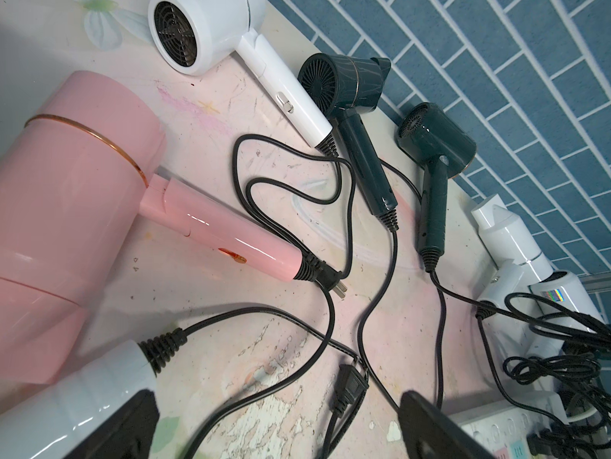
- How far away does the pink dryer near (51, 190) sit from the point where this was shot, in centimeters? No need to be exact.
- 12 centimeters.
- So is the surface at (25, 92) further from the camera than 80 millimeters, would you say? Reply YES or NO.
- YES.
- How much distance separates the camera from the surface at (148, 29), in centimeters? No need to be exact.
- 25 centimeters.
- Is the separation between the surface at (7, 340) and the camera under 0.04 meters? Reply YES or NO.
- NO.
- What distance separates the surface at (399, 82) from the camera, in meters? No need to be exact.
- 0.46 meters.
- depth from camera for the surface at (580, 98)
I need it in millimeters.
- 434 millimeters.
